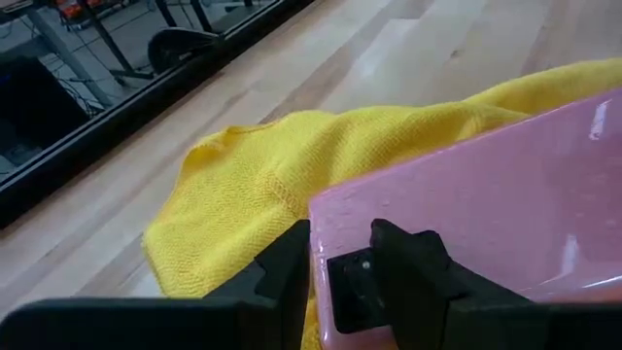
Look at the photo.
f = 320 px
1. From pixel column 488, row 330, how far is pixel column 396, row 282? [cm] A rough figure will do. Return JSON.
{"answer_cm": 4}
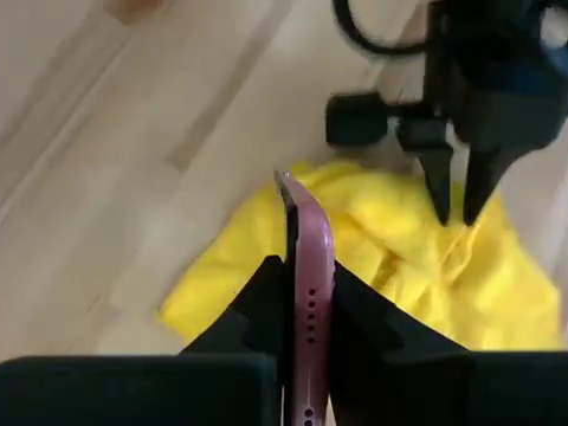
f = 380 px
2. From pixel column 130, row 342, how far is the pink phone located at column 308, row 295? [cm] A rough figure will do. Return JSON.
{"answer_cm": 23}
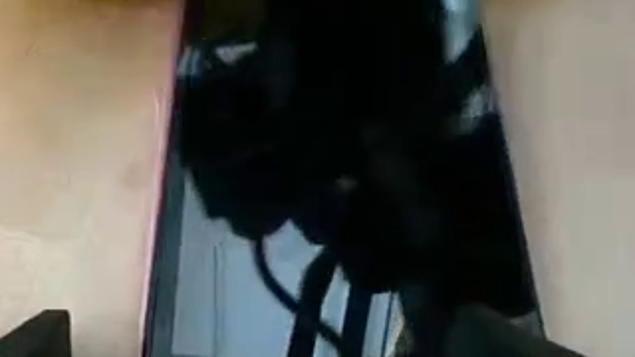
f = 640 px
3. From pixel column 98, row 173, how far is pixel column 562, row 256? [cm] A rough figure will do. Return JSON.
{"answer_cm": 9}
